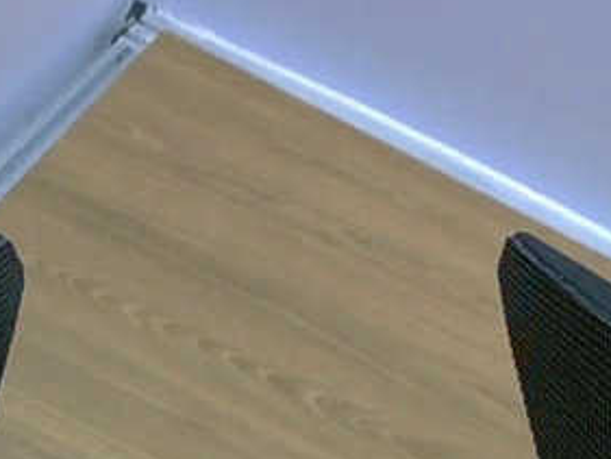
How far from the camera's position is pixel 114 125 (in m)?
0.688

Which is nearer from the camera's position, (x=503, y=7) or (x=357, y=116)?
(x=503, y=7)

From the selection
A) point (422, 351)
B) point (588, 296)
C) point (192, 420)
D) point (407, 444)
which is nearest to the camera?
point (588, 296)

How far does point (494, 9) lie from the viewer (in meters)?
0.737

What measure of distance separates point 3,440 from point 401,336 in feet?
0.972

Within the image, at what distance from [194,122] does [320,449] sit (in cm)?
30.6

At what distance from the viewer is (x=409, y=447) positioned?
1.922 ft

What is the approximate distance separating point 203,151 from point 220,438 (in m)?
0.262

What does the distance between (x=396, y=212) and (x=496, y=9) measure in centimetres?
19.8

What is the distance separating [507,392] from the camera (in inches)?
25.69

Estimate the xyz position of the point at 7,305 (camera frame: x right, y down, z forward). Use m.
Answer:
(-0.050, 0.013, 0.145)

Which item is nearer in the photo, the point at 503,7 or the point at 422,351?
the point at 422,351

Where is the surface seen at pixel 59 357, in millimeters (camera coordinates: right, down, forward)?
(-152, 78, 530)

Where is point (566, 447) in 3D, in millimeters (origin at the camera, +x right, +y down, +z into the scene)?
(36, 30, 120)

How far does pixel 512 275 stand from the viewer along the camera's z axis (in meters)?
0.147

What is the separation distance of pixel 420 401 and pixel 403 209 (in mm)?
198

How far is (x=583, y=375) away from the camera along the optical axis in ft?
0.366

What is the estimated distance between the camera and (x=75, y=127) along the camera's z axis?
0.669 metres

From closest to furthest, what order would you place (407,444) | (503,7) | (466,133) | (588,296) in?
(588,296) < (407,444) < (503,7) < (466,133)

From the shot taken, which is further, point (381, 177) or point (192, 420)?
point (381, 177)

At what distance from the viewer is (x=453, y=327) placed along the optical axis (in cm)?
67.9

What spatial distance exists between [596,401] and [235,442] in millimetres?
450

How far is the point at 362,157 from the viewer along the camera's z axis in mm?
784
